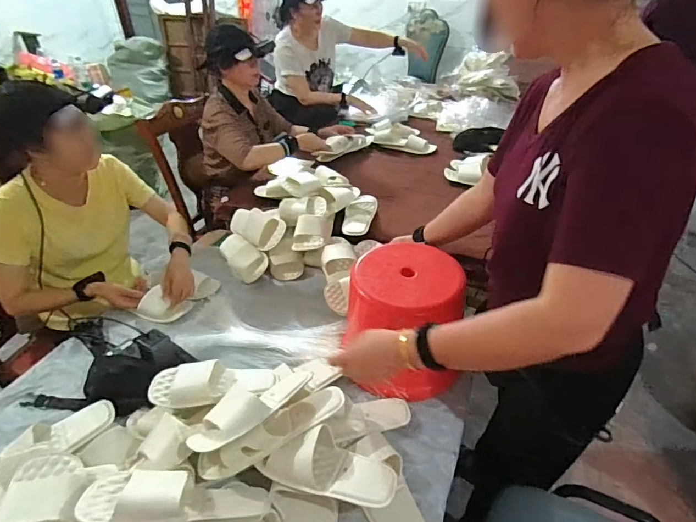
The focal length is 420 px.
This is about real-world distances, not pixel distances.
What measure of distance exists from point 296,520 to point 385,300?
415 millimetres

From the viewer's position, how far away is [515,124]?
74.9cm

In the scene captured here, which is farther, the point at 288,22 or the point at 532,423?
the point at 288,22

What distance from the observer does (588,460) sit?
1.395 meters

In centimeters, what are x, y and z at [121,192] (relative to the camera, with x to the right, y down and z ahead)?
(-63.4, -19.4, 122.6)

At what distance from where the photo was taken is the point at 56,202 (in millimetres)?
1098

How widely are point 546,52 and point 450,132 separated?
122.7cm

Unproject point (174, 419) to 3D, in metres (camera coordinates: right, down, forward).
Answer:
(-0.312, 0.286, 0.783)

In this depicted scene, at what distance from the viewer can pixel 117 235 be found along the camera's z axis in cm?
126.3

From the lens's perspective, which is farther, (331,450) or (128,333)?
(128,333)

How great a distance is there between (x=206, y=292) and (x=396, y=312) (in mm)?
576

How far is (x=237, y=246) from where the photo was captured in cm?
128.8

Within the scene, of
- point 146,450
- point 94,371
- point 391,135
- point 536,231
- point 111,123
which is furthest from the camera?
point 111,123

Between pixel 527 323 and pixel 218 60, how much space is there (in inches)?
57.99

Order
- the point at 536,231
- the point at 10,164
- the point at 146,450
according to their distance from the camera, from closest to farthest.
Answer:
the point at 536,231 < the point at 146,450 < the point at 10,164

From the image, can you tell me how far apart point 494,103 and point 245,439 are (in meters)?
1.599

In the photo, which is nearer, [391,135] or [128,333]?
[128,333]

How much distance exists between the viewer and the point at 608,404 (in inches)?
28.77

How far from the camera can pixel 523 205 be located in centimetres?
61.4

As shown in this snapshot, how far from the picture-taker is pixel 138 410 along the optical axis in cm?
88.7

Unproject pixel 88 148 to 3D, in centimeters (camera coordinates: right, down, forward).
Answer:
(-65.1, -28.3, 110.1)

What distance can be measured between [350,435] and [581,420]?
429 mm

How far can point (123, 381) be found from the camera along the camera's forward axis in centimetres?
91.4
